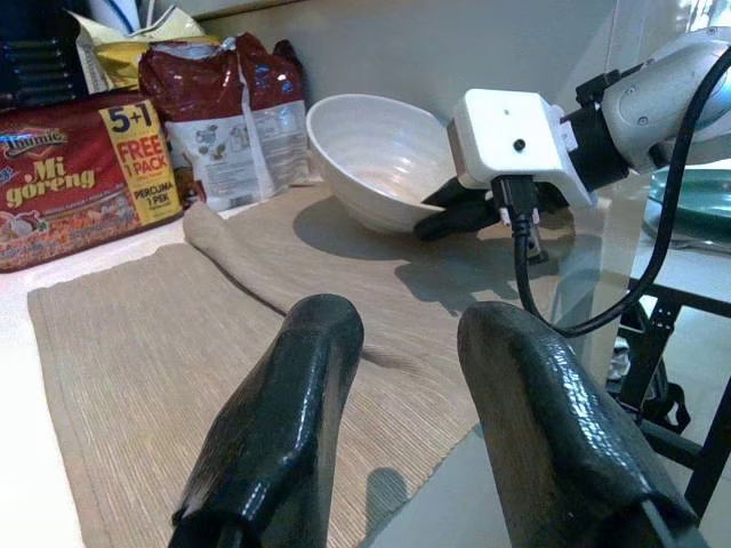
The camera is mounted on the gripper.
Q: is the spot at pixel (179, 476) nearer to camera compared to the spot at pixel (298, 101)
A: yes
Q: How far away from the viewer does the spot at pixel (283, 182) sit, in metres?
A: about 0.538 m
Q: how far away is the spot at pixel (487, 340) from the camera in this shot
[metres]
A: about 0.090 m
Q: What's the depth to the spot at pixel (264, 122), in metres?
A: about 0.505 m
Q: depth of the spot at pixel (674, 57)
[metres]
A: about 0.219 m
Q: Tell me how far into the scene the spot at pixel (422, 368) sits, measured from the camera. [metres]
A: about 0.234 m
